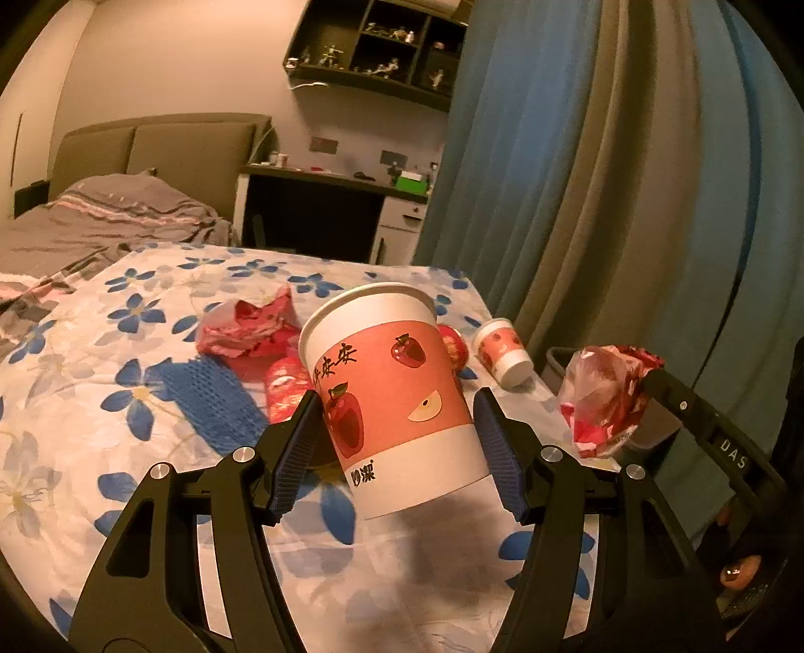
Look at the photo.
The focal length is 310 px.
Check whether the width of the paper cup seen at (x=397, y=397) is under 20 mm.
no
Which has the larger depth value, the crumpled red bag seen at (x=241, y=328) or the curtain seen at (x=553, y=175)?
the curtain
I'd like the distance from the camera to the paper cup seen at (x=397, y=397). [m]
roughly 0.096 m
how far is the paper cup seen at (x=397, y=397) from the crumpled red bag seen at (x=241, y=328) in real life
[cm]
roughly 25.2 cm
